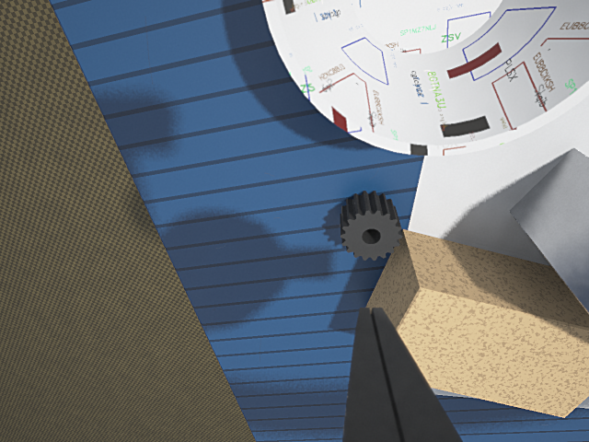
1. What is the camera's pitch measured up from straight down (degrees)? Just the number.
32
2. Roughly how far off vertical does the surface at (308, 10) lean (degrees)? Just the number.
27
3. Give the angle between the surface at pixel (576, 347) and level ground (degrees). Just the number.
0
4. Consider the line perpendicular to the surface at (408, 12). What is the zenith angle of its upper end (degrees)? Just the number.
0
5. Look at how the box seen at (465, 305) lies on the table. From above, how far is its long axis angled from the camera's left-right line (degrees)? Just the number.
14
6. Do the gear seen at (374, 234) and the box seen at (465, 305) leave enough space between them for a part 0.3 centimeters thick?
Yes.
